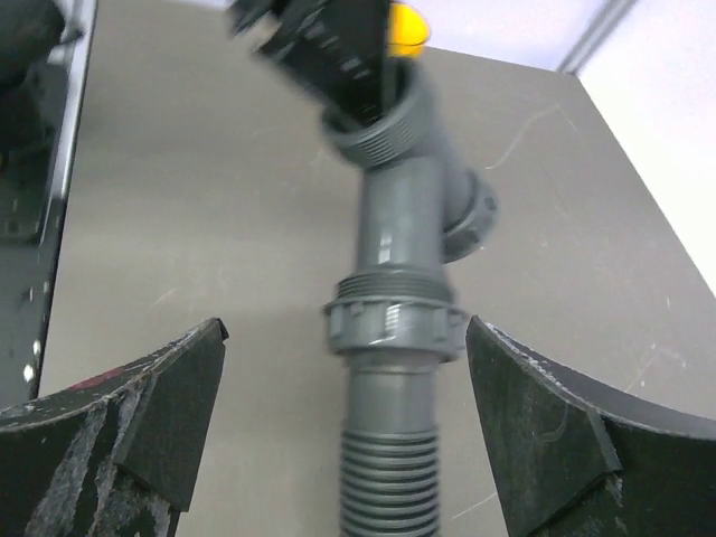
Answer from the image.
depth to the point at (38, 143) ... 34.1 cm
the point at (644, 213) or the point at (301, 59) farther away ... the point at (644, 213)
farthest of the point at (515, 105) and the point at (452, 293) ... the point at (515, 105)
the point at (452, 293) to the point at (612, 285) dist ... 37.9 cm
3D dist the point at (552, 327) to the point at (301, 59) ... 35.5 cm
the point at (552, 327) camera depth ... 43.1 cm
